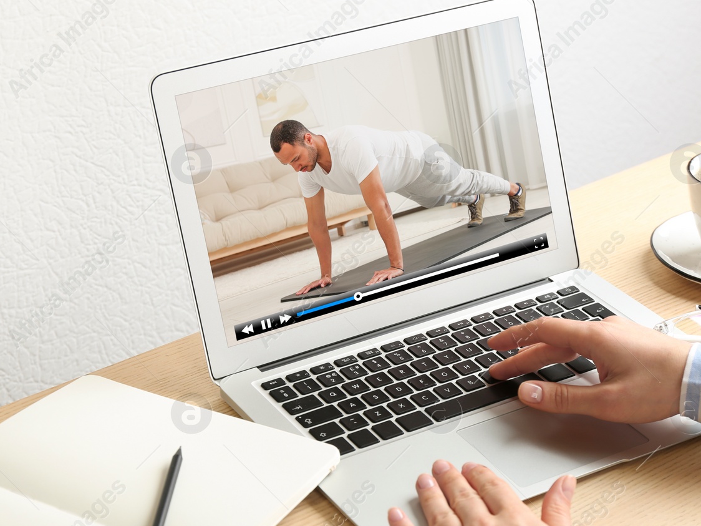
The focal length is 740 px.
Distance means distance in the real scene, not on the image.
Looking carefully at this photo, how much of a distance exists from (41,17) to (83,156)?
256 mm

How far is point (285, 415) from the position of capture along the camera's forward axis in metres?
0.67

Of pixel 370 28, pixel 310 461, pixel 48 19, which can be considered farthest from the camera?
pixel 48 19

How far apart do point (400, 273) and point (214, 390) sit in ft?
0.75

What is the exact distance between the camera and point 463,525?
541 mm

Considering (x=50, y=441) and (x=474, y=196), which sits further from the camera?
(x=474, y=196)

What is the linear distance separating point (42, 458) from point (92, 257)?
927 mm

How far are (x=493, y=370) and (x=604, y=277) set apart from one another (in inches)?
10.1

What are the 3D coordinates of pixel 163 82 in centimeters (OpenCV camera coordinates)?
(-17, -16, 67)

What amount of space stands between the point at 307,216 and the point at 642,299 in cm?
40

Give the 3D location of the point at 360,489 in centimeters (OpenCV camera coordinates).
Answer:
(1, 18, 59)

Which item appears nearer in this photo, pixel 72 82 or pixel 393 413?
pixel 393 413

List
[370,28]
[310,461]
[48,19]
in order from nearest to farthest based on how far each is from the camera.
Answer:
[310,461] → [370,28] → [48,19]

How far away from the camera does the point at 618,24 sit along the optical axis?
1.85 m

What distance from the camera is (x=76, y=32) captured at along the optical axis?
1.31 metres

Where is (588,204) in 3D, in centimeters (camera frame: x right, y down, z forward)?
(33, -8, 104)

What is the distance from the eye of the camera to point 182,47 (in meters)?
1.41

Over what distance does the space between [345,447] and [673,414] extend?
282 mm

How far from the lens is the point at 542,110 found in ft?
2.64

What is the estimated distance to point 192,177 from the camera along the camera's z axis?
69cm

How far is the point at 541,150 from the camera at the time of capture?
806 millimetres

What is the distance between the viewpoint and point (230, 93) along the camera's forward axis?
2.27ft
